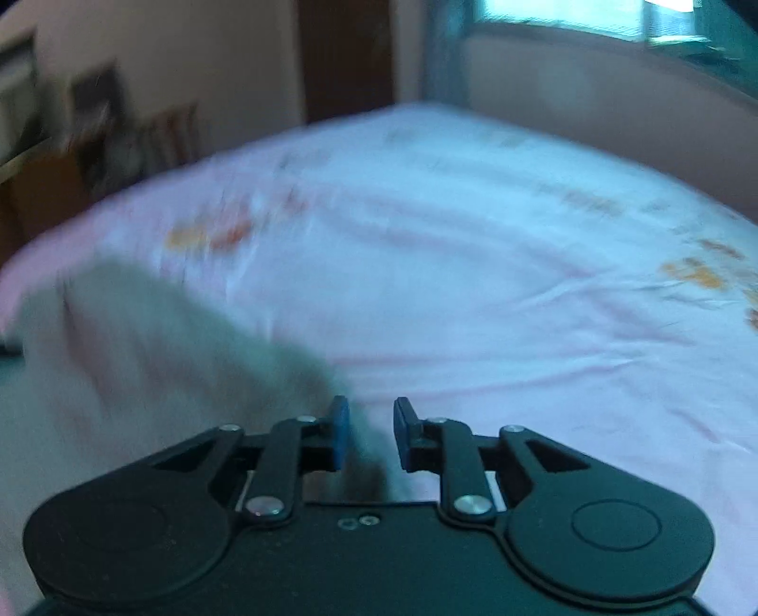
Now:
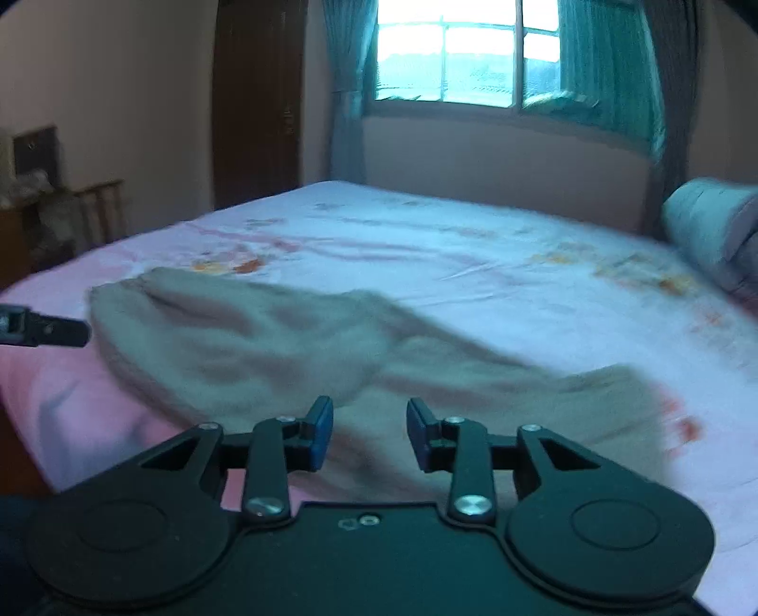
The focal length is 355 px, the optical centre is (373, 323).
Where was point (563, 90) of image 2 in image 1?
[697, 36]
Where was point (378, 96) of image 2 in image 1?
[482, 14]
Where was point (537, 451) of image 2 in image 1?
on the gripper
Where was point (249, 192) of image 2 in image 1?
[342, 111]
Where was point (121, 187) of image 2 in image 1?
[197, 111]
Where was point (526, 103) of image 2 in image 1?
[654, 42]
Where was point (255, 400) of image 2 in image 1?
hidden
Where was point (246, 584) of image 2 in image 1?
on the gripper
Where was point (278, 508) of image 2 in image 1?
on the gripper
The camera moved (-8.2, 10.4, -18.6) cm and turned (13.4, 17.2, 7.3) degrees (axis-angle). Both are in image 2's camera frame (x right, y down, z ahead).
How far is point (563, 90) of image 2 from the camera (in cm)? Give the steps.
Same point in image 1: (697, 36)
Lens distortion: too large to triangulate
Estimated depth ≈ 138.7 cm
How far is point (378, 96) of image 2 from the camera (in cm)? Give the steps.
Same point in image 1: (482, 14)
Lens distortion: too large to triangulate
Estimated depth ≈ 170.2 cm
